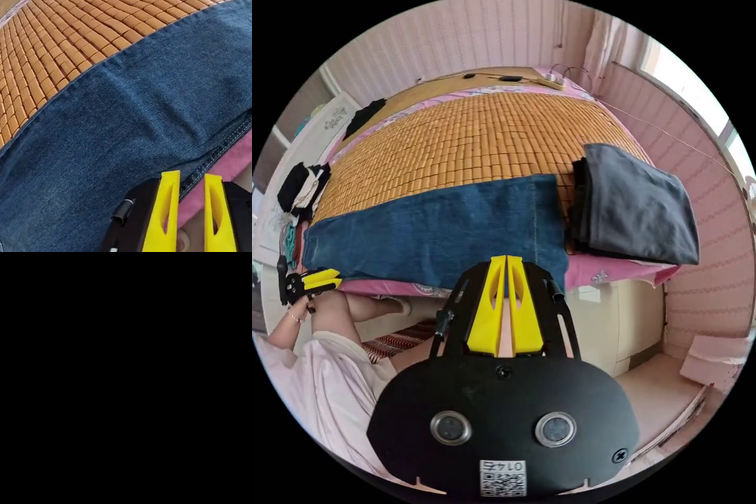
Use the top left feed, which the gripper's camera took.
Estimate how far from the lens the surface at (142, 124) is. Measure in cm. ~23.2 centimeters.
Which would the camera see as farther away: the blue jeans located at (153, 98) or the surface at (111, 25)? The surface at (111, 25).
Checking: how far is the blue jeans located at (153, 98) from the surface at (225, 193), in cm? ~17.8 centimeters.
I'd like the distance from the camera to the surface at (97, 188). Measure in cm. ~22.2 centimeters.
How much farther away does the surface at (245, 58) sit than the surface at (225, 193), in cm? ~14.7 centimeters.
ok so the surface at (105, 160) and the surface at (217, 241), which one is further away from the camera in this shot The surface at (105, 160).
